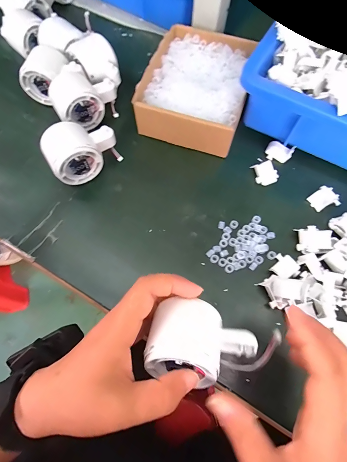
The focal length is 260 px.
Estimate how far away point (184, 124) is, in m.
0.342
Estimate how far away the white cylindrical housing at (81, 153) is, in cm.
32.0
